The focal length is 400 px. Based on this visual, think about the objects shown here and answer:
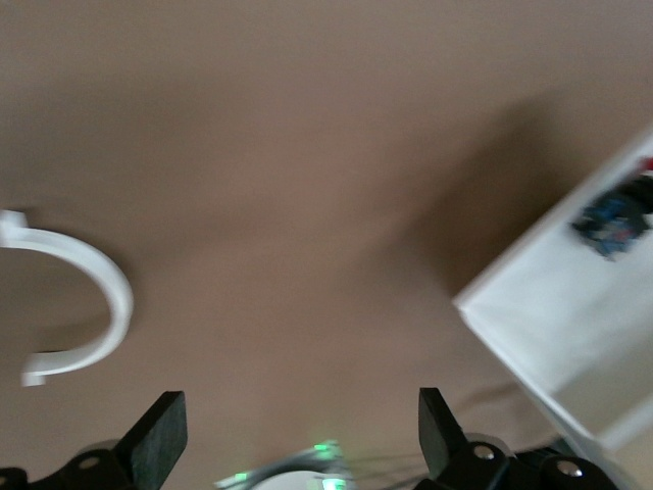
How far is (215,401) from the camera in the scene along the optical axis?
0.522 metres

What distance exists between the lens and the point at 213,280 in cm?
42.9

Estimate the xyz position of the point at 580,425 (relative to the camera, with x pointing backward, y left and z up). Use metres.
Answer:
(-0.386, -0.247, -0.173)

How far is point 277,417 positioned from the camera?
0.567 m

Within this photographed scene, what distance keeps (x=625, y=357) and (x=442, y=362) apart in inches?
9.52

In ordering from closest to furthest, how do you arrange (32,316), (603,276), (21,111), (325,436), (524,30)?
(21,111) → (524,30) → (32,316) → (603,276) → (325,436)

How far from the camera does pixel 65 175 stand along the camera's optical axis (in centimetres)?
34.2

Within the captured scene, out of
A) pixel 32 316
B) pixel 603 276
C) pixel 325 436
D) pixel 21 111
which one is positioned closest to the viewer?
pixel 21 111

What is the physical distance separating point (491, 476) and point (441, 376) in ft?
1.809

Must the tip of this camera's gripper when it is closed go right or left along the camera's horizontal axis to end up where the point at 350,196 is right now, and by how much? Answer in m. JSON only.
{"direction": "right", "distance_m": 0.032}

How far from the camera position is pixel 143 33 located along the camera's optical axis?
30.4 cm

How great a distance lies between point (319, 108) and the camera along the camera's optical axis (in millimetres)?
365

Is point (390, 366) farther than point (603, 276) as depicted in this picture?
Yes

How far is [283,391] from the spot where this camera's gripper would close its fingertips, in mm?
404

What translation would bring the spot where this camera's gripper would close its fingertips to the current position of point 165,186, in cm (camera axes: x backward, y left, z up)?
(-20.3, 14.2, 12.1)

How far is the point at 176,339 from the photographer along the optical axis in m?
0.457

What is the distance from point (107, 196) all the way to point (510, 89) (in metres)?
0.406

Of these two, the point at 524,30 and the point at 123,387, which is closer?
the point at 524,30

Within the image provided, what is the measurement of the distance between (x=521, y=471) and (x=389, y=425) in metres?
0.588

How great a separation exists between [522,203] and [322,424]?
42.2 centimetres

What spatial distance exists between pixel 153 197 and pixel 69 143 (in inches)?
3.07

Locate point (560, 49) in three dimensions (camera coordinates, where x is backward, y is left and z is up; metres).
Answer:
(-0.390, -0.230, 0.199)

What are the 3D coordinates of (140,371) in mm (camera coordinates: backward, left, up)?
(-468, 225, -145)

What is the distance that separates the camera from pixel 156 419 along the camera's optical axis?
12.7cm

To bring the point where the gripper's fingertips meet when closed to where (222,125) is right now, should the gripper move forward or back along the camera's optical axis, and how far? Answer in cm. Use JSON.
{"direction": "forward", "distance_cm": 18.8}

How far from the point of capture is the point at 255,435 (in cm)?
57.6

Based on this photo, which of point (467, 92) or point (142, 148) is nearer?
point (142, 148)
